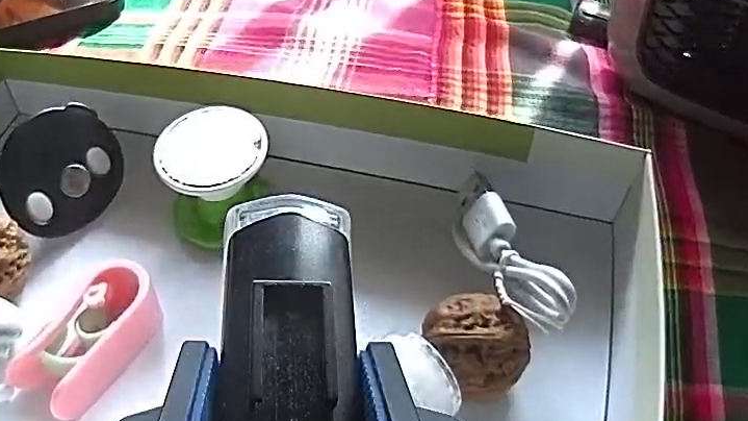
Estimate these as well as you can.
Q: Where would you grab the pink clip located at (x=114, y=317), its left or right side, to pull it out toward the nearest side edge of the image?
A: Left.
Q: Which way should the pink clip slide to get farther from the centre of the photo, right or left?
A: Left.
